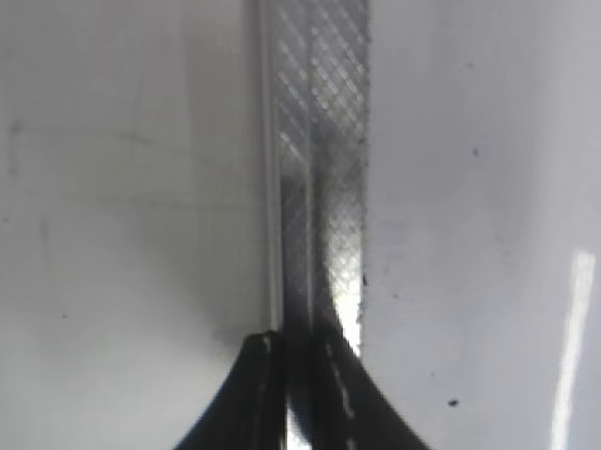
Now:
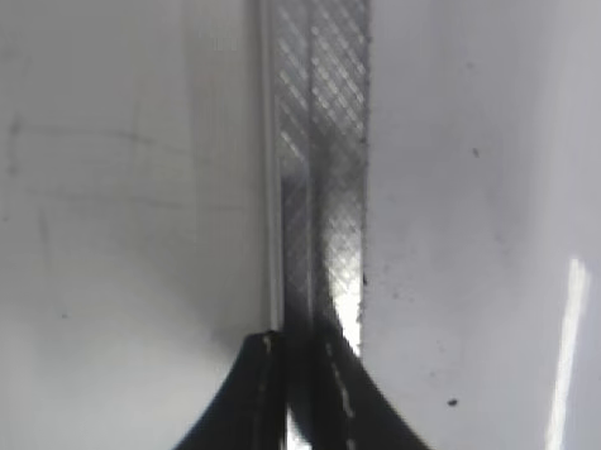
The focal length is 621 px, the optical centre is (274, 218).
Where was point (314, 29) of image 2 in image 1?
[313, 30]
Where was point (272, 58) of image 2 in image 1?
[270, 59]
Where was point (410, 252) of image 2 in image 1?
[410, 251]
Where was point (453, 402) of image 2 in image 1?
[454, 403]
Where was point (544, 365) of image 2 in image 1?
[546, 365]
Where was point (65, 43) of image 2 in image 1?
[64, 45]
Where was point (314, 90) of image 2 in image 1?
[313, 90]
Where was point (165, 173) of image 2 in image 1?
[164, 174]
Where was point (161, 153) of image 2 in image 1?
[160, 154]
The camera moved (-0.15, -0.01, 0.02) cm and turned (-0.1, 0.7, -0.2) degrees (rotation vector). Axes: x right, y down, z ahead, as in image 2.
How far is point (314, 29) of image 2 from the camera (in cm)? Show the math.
Same point in image 1: (313, 30)
Lens distortion: small
With the camera's turn undone = (313, 30) rotated by (0.1, -0.7, 0.2) degrees = (306, 29)
Parallax in x = 306 - 314 = -8 px, too small to triangulate
Depth: about 10.2 cm
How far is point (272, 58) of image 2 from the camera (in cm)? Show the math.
Same point in image 1: (270, 59)
Lens distortion: small
With the camera's turn undone = (270, 59) rotated by (0.1, -0.7, 0.2) degrees = (263, 58)
Parallax in x = 263 - 272 = -9 px, too small to triangulate
Depth: about 10.3 cm
